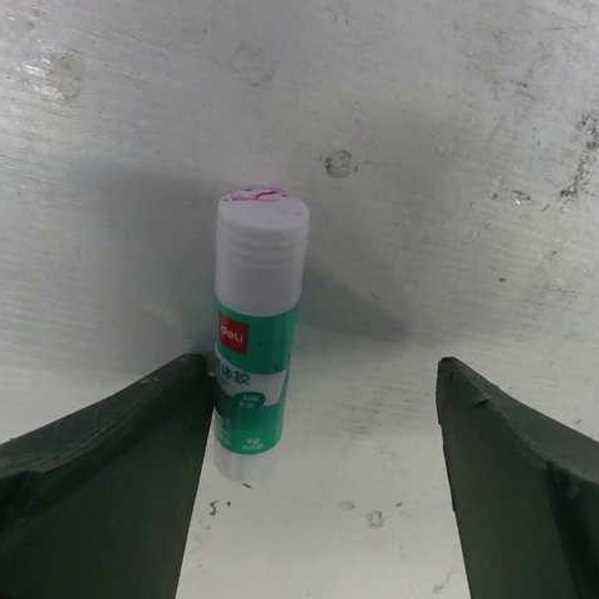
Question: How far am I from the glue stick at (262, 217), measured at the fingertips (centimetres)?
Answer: Looks like 5.1 centimetres.

